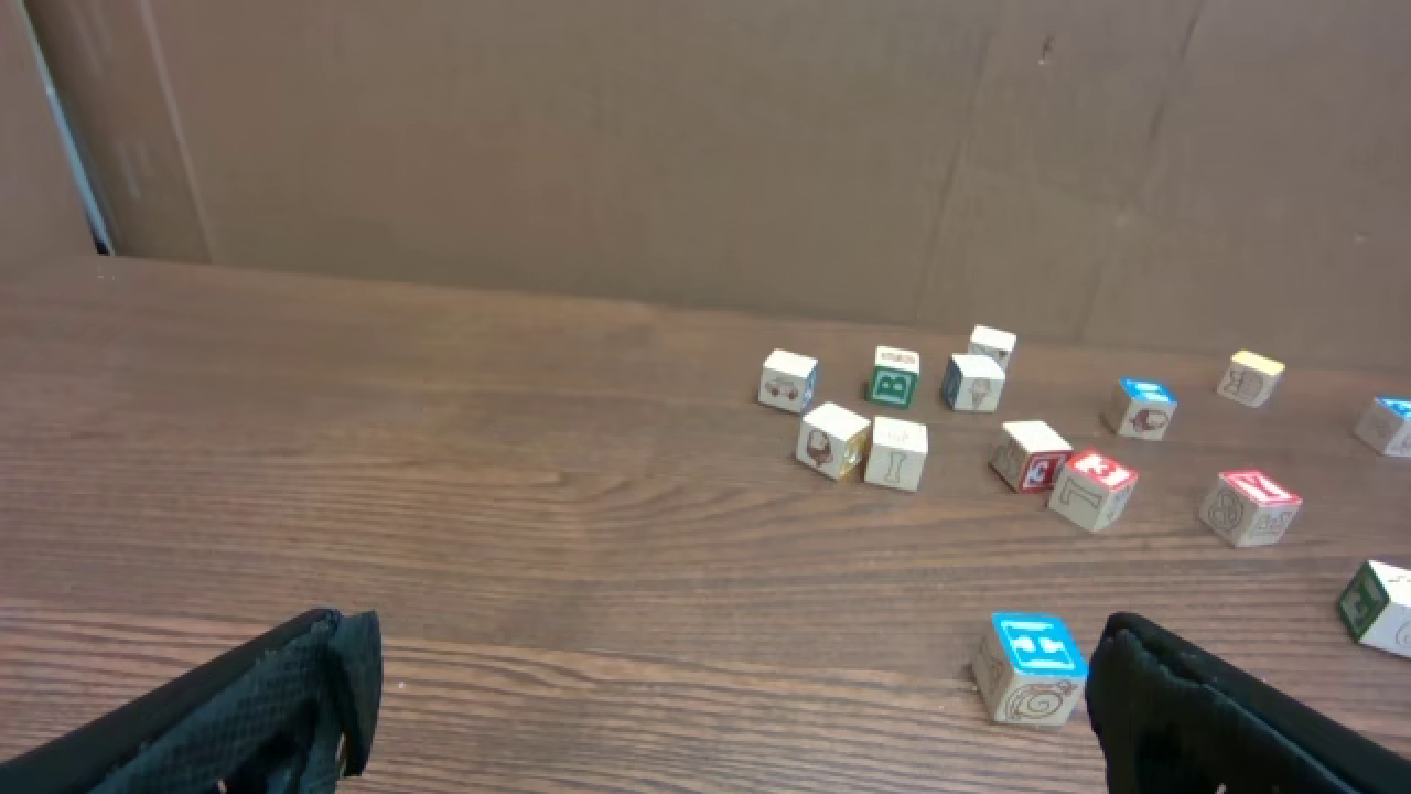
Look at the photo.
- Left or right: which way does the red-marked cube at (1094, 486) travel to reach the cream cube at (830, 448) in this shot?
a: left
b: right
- a
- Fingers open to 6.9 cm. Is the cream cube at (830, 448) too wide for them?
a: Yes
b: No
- b
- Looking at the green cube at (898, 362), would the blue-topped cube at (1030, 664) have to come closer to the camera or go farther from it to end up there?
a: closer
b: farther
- b
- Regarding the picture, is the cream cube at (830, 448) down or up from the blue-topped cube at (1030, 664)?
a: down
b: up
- b
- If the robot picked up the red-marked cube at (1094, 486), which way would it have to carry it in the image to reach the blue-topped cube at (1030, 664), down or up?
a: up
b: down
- b
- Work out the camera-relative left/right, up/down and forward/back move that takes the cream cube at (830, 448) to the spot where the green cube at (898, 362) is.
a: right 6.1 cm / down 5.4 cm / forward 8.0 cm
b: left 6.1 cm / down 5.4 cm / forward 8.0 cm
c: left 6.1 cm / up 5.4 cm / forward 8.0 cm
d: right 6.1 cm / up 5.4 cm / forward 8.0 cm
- d
